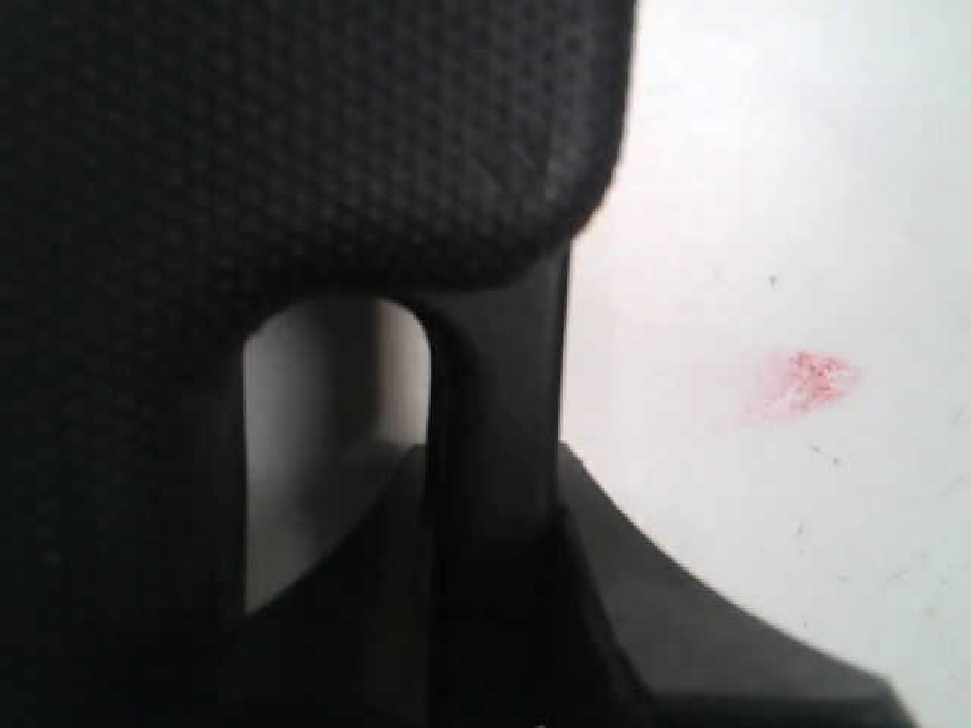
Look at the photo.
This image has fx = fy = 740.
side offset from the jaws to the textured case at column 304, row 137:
left: 1.6cm
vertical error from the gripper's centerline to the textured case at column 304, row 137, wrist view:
up: 6.5cm
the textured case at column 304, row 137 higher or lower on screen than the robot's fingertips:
higher
